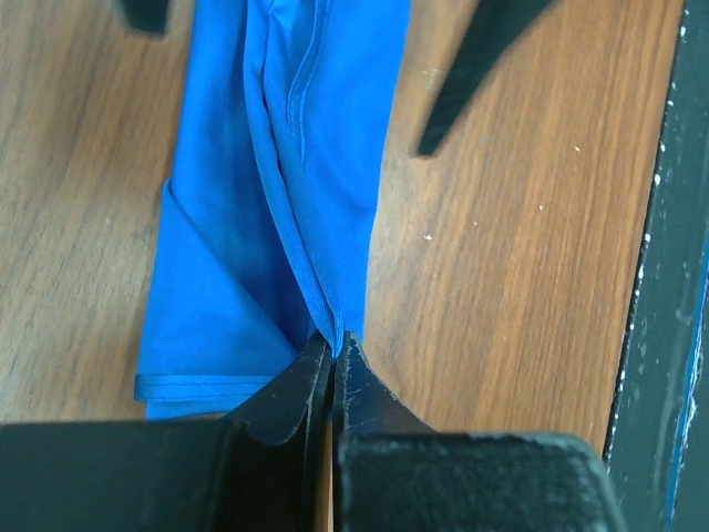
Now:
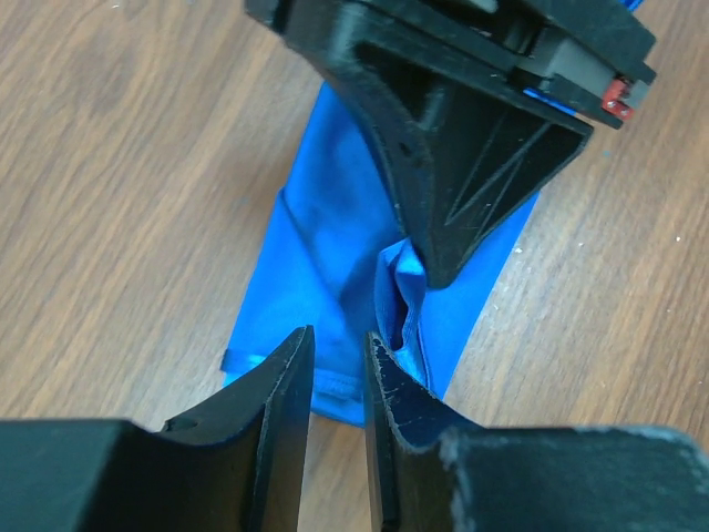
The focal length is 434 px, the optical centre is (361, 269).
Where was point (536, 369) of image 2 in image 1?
[457, 339]
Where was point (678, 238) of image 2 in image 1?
[540, 207]
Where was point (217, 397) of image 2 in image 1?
on the gripper
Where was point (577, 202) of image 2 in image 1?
[468, 186]
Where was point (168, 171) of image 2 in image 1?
[37, 207]
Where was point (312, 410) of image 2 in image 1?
hidden
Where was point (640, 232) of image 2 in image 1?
[516, 206]
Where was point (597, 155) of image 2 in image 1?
[478, 142]
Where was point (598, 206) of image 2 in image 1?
[484, 188]
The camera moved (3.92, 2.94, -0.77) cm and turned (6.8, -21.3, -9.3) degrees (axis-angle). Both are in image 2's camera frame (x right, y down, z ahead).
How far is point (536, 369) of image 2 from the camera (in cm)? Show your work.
In image 1: (457, 339)
Lens distortion: small
Corrected for the turn = (457, 339) rotated by (-6.8, 21.3, 9.3) degrees = (636, 443)
Parallax in x = 636 − 536 = 100 px
Pixels from centre = 636 − 361 = 275 px
Depth = (focal length × move right − pixels from centre × move ahead) ÷ parallax = (434 × 3.92 − 275 × (-0.77)) ÷ 100 = (1701.28 − (-211.75)) ÷ 100 = 1913.03 ÷ 100 = 19.1 cm
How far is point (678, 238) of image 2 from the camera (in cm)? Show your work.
In image 1: (540, 207)
Lens distortion: small
Corrected for the turn = (540, 207) rotated by (-6.8, 21.3, 9.3) degrees = (779, 303)
Parallax in x = 779 − 678 = 101 px
Pixels from centre = 779 − 361 = 418 px
Depth = (focal length × move right − pixels from centre × move ahead) ÷ parallax = (434 × 3.92 − 418 × (-0.77)) ÷ 101 = (1701.28 − (-321.86)) ÷ 101 = 2023.14 ÷ 101 = 20.0 cm
